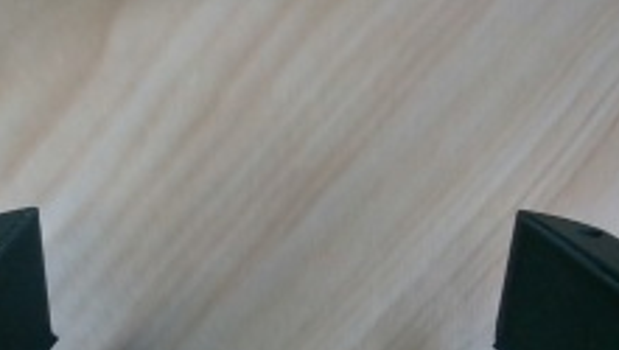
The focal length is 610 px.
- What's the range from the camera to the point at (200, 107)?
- 142 mm
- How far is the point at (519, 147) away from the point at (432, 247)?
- 34 mm
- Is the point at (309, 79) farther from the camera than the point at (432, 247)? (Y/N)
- Y
